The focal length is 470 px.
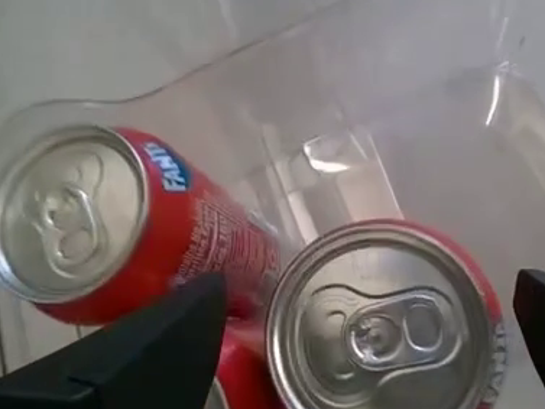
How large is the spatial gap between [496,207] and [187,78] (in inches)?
7.89

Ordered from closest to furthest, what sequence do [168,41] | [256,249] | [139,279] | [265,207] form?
[139,279]
[256,249]
[265,207]
[168,41]

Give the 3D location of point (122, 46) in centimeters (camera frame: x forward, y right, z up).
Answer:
(32.6, -9.8, 10.4)

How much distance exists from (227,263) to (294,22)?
0.184m

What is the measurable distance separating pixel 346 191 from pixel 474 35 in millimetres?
117

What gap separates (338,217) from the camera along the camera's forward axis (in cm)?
25.2

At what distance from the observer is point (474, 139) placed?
0.241 meters

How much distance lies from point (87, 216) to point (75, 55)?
0.780 ft

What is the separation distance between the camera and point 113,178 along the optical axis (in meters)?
0.141

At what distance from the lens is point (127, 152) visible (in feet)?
0.467

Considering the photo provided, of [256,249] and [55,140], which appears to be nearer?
[55,140]

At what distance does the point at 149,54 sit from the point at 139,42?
0.013 meters

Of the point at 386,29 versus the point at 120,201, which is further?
the point at 386,29

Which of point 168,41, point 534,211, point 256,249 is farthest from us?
point 168,41

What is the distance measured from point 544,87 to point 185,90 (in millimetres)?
210

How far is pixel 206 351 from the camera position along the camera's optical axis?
9.5 centimetres

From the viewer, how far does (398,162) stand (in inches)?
9.84

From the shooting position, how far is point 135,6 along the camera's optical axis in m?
0.333

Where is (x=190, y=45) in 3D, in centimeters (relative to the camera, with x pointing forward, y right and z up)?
(31.1, -5.2, 10.2)

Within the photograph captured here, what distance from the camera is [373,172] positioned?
25.3 cm

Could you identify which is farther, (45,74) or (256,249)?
(45,74)

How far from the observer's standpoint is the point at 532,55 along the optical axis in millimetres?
243

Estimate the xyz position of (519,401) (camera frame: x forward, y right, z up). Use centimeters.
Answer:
(20.4, 11.5, -9.2)
